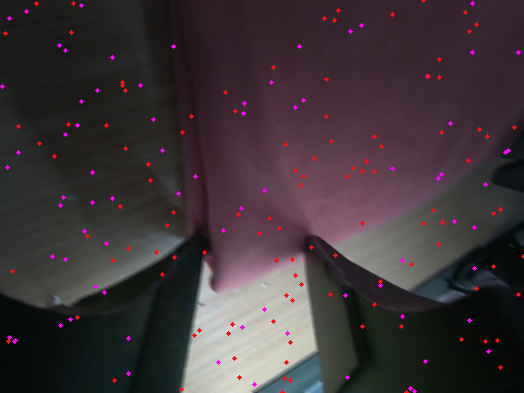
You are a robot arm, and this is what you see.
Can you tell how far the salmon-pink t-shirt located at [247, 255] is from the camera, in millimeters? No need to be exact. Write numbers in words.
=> one hundred forty-seven millimetres
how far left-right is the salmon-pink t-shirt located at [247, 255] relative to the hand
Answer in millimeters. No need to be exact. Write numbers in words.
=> four millimetres to the left
